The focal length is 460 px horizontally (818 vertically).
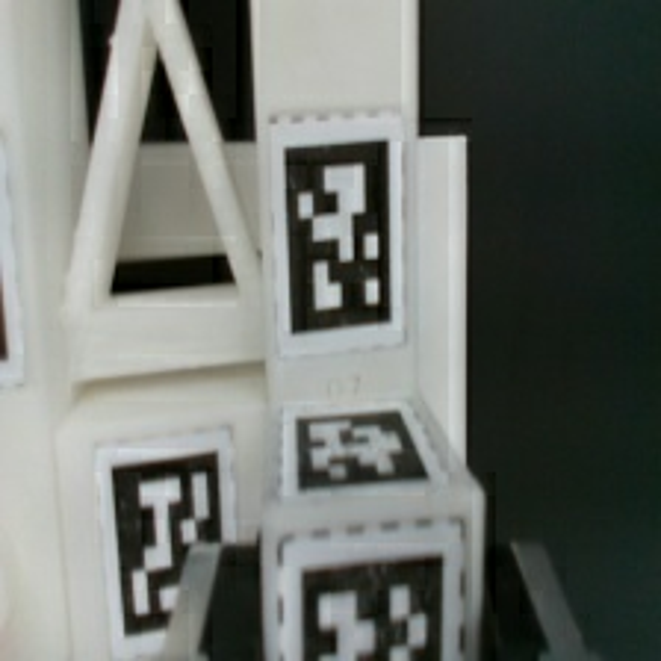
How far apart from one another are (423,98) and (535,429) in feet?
0.323

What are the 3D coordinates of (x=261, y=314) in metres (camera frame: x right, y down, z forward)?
(-0.015, -0.001, 0.094)

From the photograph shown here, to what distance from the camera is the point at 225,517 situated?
0.279 feet

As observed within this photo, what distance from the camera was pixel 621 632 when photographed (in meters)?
0.231

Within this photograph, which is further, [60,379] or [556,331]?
[556,331]

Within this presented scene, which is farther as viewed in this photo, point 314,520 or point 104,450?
point 104,450

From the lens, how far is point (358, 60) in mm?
85

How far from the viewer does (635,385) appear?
21.8 centimetres

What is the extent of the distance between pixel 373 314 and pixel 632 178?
169 mm

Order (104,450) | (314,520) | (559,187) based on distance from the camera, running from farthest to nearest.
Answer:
(559,187) → (104,450) → (314,520)

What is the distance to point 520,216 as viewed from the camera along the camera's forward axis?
0.199 metres

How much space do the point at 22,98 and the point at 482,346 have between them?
0.173 meters

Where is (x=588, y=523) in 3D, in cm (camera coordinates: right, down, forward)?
(12.0, 5.3, 22.2)

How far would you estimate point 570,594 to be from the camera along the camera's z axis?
22.4cm

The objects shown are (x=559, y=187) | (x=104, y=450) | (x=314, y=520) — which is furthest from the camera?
(x=559, y=187)

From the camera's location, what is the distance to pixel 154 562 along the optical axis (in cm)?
8.4

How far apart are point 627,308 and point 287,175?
7.56 inches

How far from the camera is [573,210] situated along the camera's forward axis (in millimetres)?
203

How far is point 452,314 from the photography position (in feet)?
0.558

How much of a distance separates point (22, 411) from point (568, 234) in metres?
0.201

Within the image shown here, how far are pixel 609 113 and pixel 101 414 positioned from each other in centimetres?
20.7

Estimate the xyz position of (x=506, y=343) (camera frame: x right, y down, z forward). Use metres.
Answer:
(0.075, 0.005, 0.205)

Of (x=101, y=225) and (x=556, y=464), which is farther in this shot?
(x=556, y=464)
